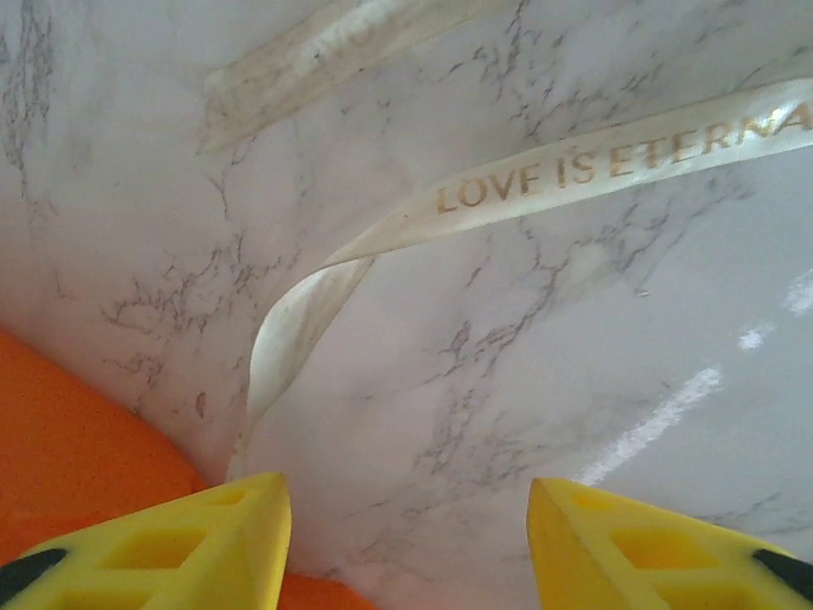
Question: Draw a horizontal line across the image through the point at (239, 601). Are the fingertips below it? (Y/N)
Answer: N

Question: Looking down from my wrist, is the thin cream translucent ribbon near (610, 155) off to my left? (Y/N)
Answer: N

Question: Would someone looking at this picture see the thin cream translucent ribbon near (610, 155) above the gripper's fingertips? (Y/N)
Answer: Y

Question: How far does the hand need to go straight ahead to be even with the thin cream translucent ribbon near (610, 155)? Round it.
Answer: 0.09 m

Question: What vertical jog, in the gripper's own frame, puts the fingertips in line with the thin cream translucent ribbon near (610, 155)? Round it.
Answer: up 0.05 m

